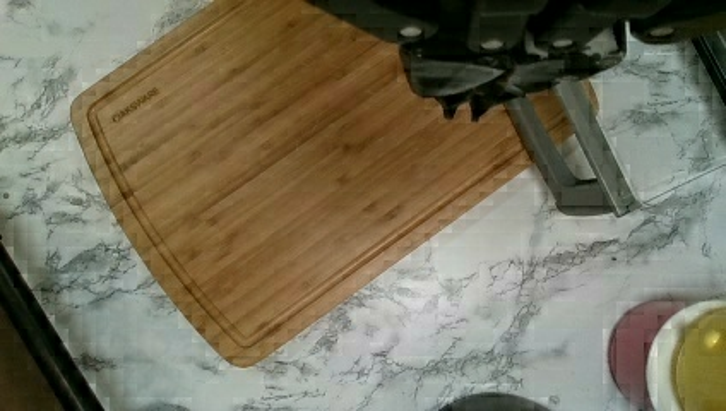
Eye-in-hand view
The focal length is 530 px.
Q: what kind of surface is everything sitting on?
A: It's a white surface with grey marble-style veining.
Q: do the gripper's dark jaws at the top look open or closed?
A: Mostly closed, tips close together
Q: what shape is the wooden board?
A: Rectangular with rounded corners
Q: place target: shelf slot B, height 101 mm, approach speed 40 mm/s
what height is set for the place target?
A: The place target height is set to 101 mm.
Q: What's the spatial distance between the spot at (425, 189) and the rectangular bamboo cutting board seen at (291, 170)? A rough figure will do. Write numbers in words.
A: five inches
